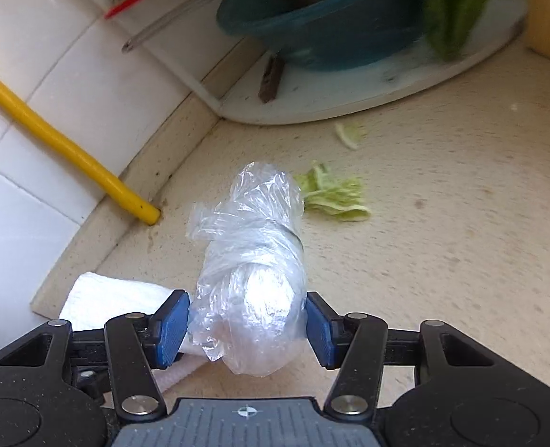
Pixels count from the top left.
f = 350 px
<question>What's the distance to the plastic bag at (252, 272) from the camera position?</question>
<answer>The depth is 5.1 inches.</answer>
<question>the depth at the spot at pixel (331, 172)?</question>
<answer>That's 10.2 inches.</answer>
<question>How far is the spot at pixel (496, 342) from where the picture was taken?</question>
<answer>It's 5.9 inches away.</answer>
